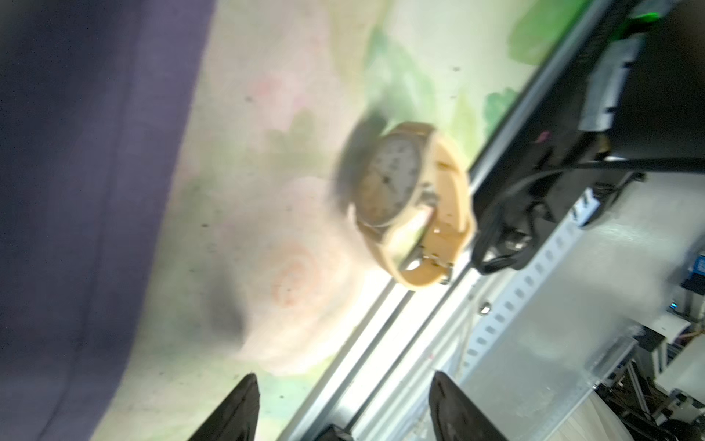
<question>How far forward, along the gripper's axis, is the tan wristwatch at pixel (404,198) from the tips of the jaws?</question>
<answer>1.3 cm.</answer>
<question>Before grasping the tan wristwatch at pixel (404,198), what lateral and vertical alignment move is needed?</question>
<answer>Right 2.0 cm; up 6.2 cm.</answer>
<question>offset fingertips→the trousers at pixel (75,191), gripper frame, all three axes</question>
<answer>Left 6.8 cm; up 6.9 cm; forward 0.1 cm.</answer>
